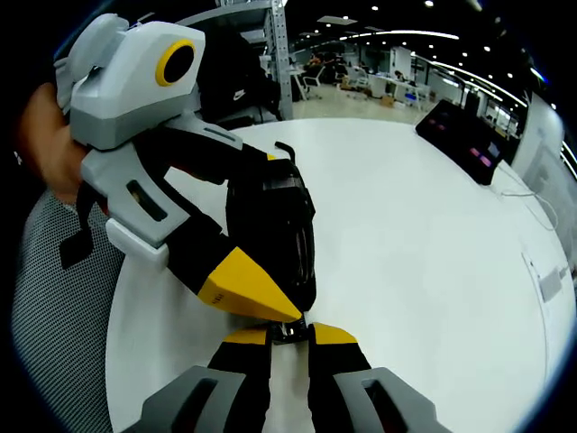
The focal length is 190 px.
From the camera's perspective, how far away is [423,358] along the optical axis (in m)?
0.10

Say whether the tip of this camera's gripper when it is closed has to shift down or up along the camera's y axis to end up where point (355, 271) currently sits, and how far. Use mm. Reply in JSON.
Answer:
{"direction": "up", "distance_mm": 26}

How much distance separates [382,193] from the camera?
0.21 meters

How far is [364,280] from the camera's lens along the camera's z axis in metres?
0.15

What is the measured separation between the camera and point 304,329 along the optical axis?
115 millimetres

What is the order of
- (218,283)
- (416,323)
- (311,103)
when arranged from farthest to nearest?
(311,103) → (416,323) → (218,283)

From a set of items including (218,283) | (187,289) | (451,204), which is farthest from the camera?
(451,204)

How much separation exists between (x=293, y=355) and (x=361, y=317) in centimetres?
6.0

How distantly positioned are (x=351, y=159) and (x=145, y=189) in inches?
10.68

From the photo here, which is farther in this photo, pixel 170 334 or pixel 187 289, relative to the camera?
pixel 187 289

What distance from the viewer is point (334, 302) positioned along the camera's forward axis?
0.461 ft

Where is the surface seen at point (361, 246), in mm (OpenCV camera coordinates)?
(67, 16, 171)

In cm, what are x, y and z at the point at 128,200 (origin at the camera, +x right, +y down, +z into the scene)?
(-7.4, -1.3, 6.3)

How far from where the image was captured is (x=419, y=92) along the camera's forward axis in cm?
263.5

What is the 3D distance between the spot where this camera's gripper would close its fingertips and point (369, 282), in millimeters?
68

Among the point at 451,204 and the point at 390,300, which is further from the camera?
the point at 451,204

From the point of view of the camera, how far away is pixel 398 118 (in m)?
2.23

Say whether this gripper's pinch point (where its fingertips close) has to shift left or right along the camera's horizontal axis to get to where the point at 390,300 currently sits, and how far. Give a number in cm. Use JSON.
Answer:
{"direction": "right", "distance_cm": 7.8}

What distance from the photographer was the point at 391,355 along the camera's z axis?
10.5 centimetres

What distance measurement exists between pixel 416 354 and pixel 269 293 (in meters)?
0.13

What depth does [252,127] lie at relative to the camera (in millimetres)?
412

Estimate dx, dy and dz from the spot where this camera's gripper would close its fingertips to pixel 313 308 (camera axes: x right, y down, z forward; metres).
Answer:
(0.014, 0.000, 0.014)

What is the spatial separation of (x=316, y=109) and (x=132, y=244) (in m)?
3.01

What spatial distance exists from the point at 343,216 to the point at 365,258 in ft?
0.18

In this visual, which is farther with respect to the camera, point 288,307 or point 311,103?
point 311,103

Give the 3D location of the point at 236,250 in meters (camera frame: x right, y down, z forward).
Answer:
(-0.025, 0.010, 0.086)

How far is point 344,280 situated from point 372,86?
4325 mm
